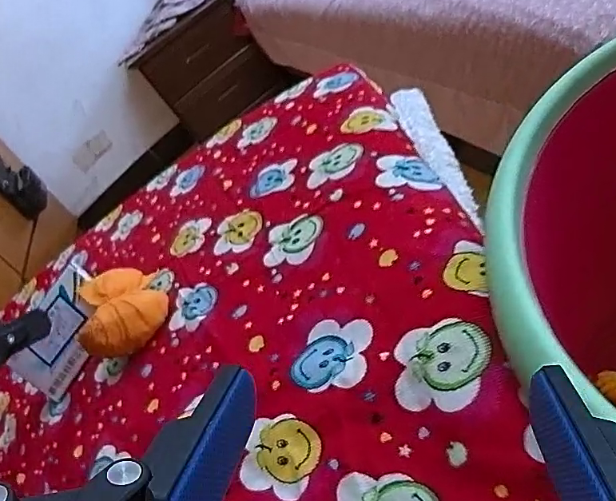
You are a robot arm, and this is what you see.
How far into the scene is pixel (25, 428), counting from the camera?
32 cm
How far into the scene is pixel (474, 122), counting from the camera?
80 cm
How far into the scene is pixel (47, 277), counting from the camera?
48 cm
